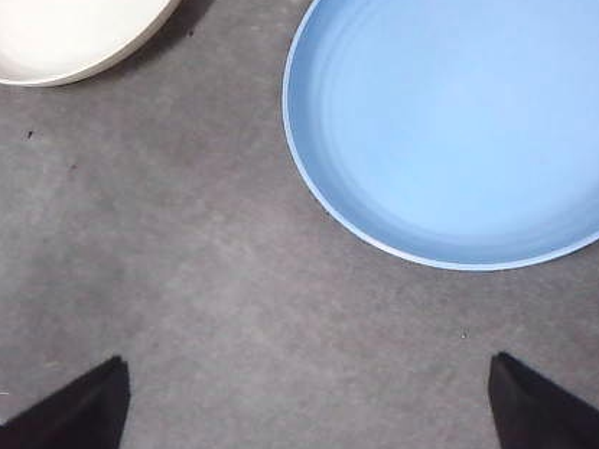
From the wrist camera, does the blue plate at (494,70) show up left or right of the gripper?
right
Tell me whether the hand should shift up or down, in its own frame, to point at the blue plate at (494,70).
up
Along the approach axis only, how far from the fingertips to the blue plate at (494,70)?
24.4 cm
